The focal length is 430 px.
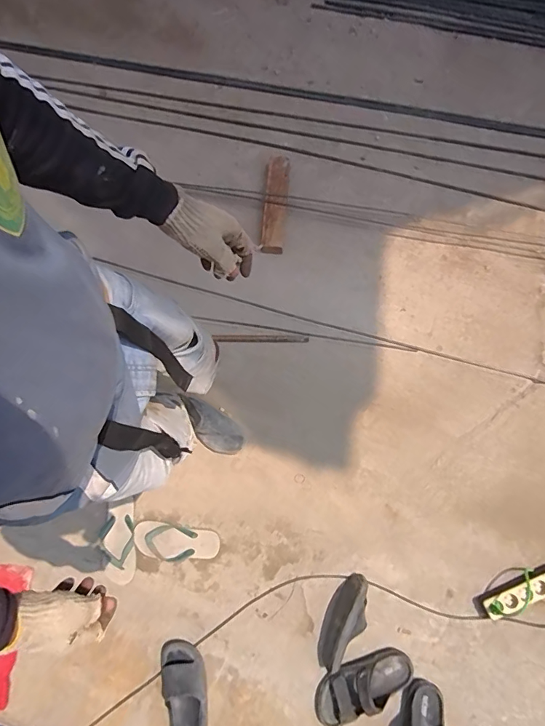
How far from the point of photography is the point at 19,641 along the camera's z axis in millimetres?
480

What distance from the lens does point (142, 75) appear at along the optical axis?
6.239 feet

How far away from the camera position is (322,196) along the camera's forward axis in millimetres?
1583

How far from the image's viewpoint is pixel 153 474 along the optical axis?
2.216 feet

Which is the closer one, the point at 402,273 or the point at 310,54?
the point at 402,273

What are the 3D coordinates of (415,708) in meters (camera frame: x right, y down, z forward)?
(0.403, 0.971, 1.188)

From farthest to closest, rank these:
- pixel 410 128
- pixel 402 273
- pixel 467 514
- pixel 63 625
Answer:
pixel 410 128, pixel 402 273, pixel 467 514, pixel 63 625

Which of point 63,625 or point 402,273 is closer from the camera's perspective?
point 63,625

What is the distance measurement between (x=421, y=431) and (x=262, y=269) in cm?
78.5

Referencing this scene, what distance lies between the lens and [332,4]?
1.823 m

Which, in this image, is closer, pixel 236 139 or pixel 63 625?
pixel 63 625

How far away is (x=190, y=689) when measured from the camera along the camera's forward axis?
1.197 metres

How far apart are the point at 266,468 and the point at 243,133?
4.263 feet

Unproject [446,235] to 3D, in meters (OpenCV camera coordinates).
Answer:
(0.630, -0.461, 1.555)

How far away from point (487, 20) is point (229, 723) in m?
2.782

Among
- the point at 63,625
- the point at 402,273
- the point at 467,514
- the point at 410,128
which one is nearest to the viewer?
the point at 63,625

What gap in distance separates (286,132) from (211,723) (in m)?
2.032

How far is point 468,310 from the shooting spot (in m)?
1.492

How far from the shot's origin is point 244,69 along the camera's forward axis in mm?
1827

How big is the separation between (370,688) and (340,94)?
203.3cm

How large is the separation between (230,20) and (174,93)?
0.410 m

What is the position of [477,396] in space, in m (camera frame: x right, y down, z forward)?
(0.687, 0.111, 1.428)

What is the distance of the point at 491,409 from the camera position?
141.6cm
